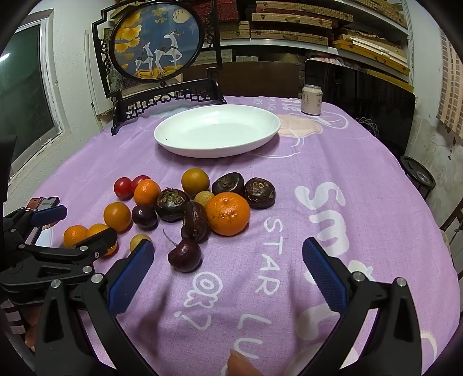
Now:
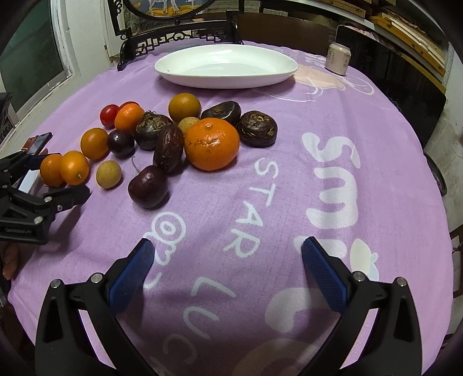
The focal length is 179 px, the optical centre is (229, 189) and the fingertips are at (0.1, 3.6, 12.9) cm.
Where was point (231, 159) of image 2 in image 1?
[245, 224]
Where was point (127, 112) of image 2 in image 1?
[146, 188]
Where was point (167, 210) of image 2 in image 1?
[203, 270]
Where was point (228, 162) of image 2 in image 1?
[244, 226]
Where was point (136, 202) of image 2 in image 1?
[177, 268]
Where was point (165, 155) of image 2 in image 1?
[196, 229]
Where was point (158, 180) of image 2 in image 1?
[194, 250]
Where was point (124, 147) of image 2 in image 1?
[149, 221]
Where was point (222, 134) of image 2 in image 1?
[237, 206]
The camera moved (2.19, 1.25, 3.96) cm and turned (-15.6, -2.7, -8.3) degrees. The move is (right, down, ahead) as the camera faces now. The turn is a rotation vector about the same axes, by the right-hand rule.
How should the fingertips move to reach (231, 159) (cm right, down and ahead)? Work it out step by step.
Same point in image 1: (245, 224)
Lens distortion: small
Corrected for the turn = (245, 224) rotated by (15.6, 2.7, 8.3) degrees = (252, 178)
Disparity in x = 252 - 231 = 21 px
Pixels from centre = 252 - 229 = 23 px
Depth = (focal length × move right - pixels from centre × move ahead) / disparity = (179 × 2.19 - 23 × 3.96) / 21 = (392.01 - 91.08) / 21 = 300.93 / 21 = 14.3 cm
Right of the camera = (x - centre x) × depth / focal length = (231 - 229) × 14.3 / 179 = 0.2 cm
Down from the camera = (y - centre y) × depth / focal length = (159 - 189) × 14.3 / 179 = -2.4 cm
From the fingertips = (right, down, depth) - fingertips = (0.2, -2.4, 14.3) - (0.1, 3.6, 12.9) = (0.1, -6.0, 1.4) cm
Between the fingers? no
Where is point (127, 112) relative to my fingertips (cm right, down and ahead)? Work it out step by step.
Same point in image 1: (146, 188)
Lens distortion: too large to triangulate
Depth ≈ 15.3 cm
Right of the camera ≈ -10.7 cm
Down from the camera ≈ -8.0 cm
From the fingertips = (right, down, depth) - fingertips = (-10.7, -8.0, 15.3) - (0.1, 3.6, 12.9) = (-10.8, -11.6, 2.4) cm
Between the fingers? no
